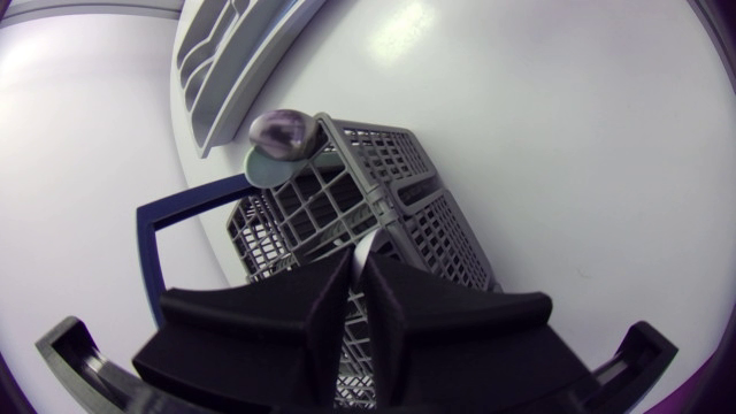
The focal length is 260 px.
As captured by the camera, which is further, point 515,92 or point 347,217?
point 515,92

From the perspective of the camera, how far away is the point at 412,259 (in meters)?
0.12

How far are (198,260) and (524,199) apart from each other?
0.59 meters

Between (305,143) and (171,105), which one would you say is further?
(171,105)

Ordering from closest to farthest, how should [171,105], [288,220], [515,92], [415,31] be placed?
1. [288,220]
2. [515,92]
3. [415,31]
4. [171,105]

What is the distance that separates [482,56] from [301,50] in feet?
0.69

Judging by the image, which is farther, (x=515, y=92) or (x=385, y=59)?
(x=385, y=59)

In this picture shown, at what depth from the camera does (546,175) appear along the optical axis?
16.9cm

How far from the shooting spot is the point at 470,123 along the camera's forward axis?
7.82 inches

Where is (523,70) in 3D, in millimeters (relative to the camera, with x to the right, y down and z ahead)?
(135, -95, 165)

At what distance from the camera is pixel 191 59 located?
15.11 inches

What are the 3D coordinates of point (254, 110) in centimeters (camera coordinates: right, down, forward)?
(-14.9, -11.2, 34.8)

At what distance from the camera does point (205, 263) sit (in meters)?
0.49

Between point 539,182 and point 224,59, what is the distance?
412mm

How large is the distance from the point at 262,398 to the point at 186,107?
0.49m

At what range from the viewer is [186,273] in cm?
44.8

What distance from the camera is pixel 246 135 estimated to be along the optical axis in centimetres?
36.7

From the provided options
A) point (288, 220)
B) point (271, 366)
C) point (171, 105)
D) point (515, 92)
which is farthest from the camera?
point (171, 105)

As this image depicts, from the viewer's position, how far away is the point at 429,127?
0.719ft

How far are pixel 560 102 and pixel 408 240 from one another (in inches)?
6.61

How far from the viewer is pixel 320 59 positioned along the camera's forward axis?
0.893 feet

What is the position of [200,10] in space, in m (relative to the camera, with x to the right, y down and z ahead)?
(-0.304, -0.343, 0.351)

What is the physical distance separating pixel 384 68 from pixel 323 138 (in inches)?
5.53
